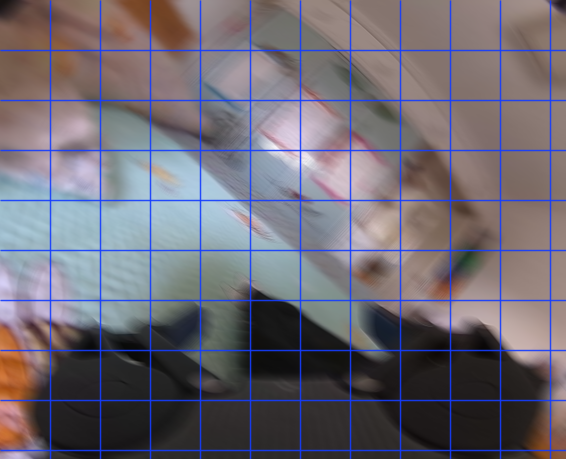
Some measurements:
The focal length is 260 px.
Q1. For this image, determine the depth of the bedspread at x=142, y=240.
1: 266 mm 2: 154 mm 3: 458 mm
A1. 1

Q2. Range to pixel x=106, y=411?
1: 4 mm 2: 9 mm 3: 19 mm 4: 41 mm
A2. 4

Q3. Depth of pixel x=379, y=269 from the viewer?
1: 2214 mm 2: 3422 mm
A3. 2

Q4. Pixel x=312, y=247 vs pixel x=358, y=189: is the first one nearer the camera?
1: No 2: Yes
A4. 2

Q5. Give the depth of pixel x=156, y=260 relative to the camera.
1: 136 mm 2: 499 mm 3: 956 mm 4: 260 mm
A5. 4

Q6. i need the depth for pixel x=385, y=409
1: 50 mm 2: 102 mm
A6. 1

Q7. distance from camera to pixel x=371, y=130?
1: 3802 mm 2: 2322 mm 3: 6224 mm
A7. 2

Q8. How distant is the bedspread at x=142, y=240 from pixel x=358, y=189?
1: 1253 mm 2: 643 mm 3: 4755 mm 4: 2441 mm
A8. 4

